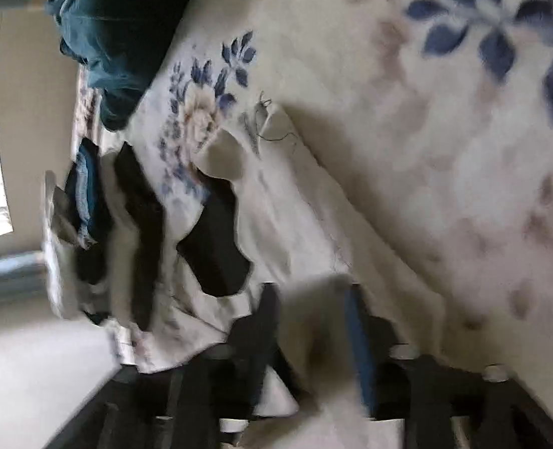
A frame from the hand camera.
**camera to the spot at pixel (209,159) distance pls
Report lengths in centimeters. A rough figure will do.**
18

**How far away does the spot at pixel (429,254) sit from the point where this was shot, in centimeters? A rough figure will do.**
11

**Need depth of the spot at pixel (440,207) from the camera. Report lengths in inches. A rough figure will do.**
4

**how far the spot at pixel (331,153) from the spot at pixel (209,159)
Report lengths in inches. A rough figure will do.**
3

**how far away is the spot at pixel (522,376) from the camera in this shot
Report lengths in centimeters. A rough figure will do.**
8

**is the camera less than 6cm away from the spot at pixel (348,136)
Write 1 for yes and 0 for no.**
0

